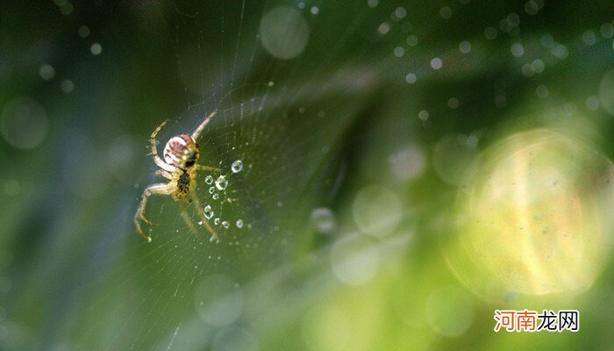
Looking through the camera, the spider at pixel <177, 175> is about 6.7 cm away.
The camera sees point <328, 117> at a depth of 7.5 cm.
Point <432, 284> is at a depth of 6.9 cm.
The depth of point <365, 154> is 7.6 cm.
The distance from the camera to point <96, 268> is 7.1 cm.
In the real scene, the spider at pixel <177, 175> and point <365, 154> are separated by 2.1 cm, point to point.
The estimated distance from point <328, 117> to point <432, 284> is 2.1 cm.
